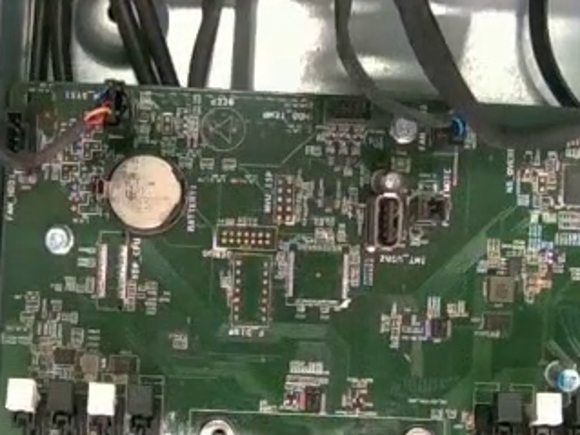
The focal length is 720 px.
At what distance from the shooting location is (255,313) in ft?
0.665

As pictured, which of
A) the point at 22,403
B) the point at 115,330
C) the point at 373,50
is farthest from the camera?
the point at 373,50

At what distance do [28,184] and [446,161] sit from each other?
11.9 cm

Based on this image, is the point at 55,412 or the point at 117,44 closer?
the point at 55,412

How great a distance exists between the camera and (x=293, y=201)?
0.672ft

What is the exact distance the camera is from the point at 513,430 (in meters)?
0.200

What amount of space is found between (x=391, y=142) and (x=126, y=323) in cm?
9.1

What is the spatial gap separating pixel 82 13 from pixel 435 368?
15.0cm

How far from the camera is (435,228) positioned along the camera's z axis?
0.206 metres

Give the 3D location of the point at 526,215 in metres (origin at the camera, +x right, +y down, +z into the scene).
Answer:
(0.068, 0.000, 0.208)

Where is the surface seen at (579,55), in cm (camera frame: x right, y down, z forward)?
(8.9, -5.0, 22.4)

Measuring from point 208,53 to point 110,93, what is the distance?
42mm

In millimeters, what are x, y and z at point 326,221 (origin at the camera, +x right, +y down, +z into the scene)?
(10, 1, 205)

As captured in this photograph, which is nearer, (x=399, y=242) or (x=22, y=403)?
(x=22, y=403)

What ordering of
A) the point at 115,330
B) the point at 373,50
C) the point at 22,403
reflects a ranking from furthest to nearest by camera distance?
the point at 373,50
the point at 115,330
the point at 22,403

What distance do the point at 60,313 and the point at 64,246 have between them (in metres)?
0.019

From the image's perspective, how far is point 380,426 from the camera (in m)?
0.202

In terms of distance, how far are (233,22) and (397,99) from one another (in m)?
0.056

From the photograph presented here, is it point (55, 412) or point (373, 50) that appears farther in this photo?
point (373, 50)

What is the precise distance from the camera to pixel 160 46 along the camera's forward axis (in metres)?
0.215

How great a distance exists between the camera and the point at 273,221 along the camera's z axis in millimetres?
204

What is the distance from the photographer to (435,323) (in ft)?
0.669

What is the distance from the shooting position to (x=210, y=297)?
0.664ft
